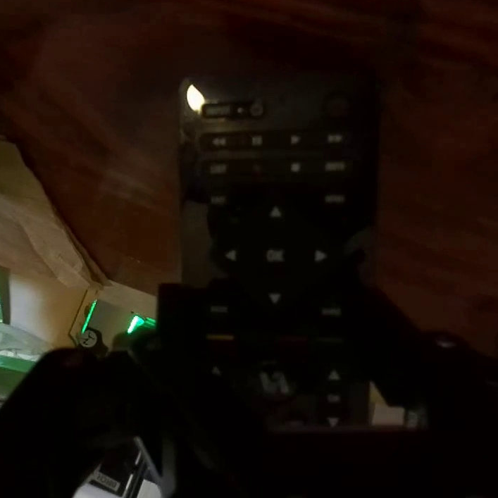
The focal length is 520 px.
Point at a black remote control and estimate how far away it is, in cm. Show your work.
Position in the image: (277, 132)
Edge pixels: (182, 251), (371, 251)
Size in pixels = 371 - 182 = 189 px
Actual size ≈ 5.6 cm
Distance from the camera = focal length × actual size / size in pixels = 520 × 5.6 / 189 = 15.4 cm
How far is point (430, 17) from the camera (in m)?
0.136
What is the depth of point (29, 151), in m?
0.261
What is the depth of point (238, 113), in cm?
15.2
